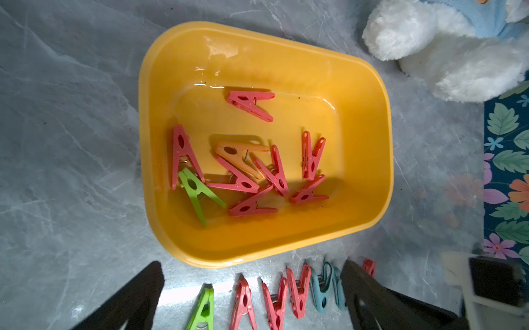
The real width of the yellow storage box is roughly 16.6 cm.
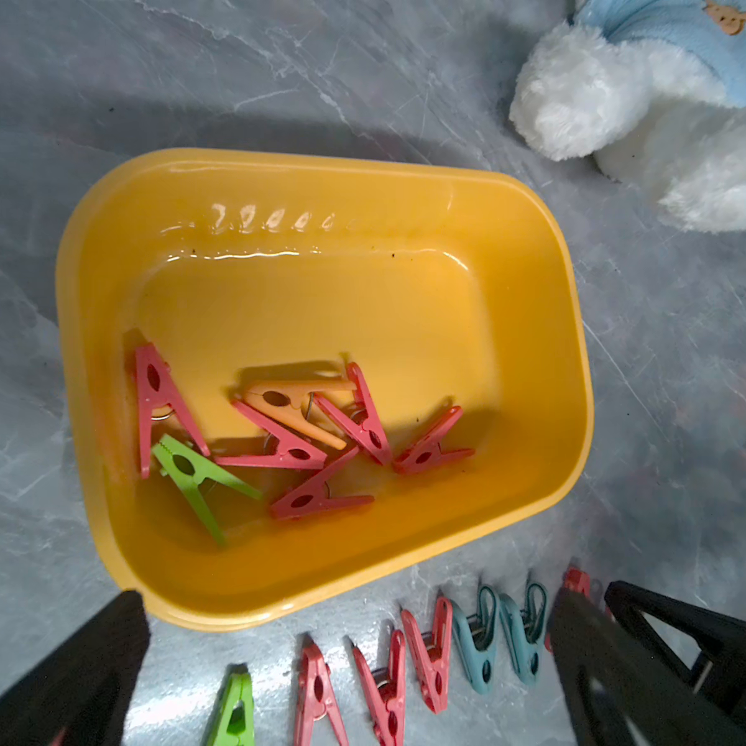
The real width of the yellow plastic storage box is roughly 16.7 cm.
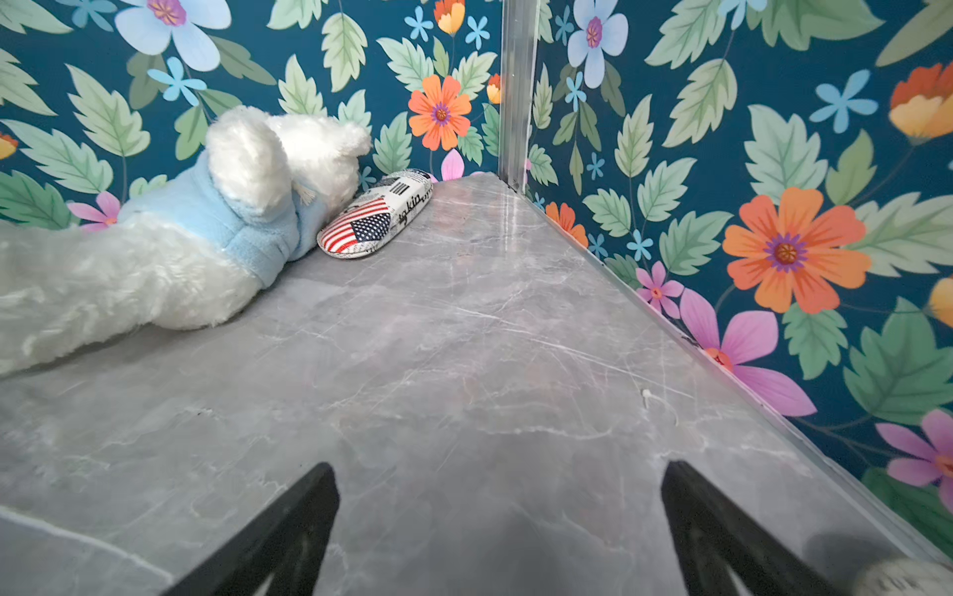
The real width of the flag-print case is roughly 5.9 cm.
